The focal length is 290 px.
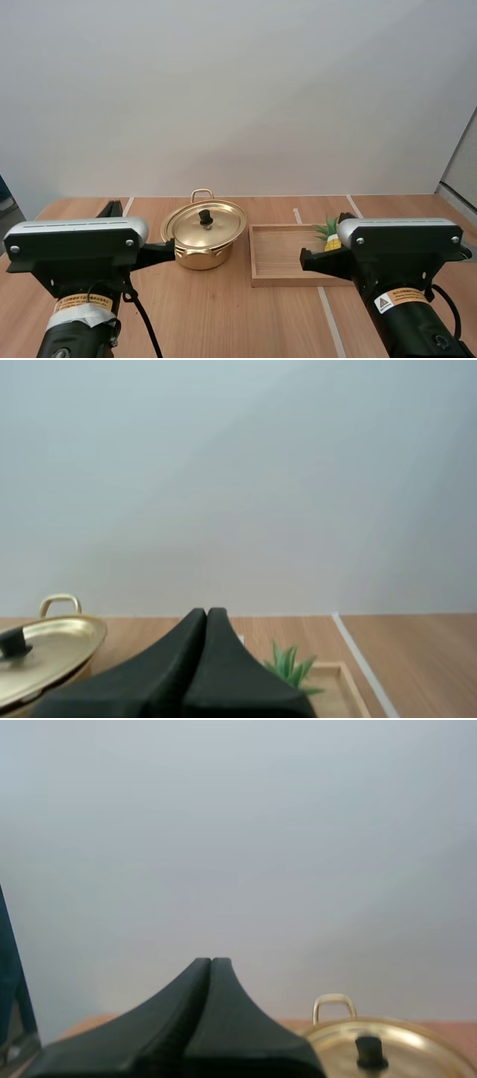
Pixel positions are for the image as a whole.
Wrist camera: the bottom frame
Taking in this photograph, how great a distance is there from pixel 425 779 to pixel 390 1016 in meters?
0.36

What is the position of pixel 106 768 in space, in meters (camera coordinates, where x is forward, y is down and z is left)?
(0.440, -0.199, 0.211)

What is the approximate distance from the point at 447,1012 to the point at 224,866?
1.387 ft

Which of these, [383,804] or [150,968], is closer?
[383,804]

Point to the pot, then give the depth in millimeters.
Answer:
(387, 1048), 283 millimeters

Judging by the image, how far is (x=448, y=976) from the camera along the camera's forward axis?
17.56 inches

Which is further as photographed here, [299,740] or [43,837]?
[43,837]

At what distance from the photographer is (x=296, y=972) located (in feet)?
1.56

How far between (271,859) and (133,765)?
0.829ft

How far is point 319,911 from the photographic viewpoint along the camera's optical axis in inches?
17.60

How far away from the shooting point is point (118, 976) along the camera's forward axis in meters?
0.52

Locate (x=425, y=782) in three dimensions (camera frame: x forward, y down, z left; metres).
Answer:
(0.387, -0.157, -0.246)

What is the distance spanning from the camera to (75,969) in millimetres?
523

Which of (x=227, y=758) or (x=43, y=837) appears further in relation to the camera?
(x=43, y=837)

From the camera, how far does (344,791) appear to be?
0.40 metres

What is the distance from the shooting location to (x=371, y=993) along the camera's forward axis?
0.47m

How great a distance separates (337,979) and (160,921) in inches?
11.99

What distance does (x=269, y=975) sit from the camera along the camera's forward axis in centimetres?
48.1
